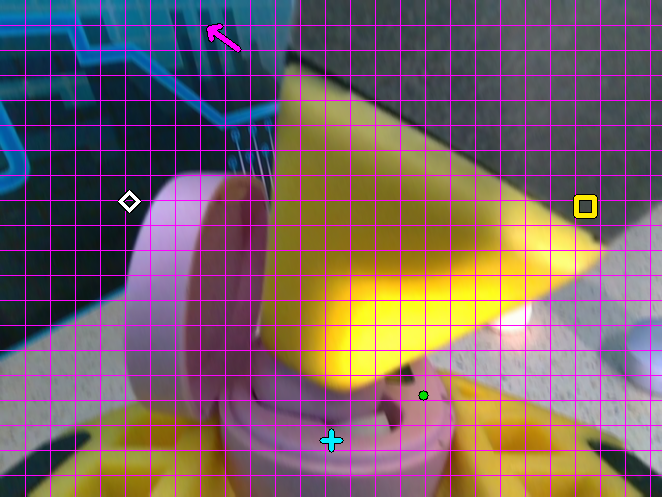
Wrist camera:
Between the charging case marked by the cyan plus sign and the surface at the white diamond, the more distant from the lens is the surface at the white diamond.
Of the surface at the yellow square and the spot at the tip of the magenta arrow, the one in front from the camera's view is the surface at the yellow square.
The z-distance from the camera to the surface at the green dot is 2.6 inches.
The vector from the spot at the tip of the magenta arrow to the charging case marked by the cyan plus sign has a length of 24.6 inches.
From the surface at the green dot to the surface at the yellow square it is 1.6 inches.
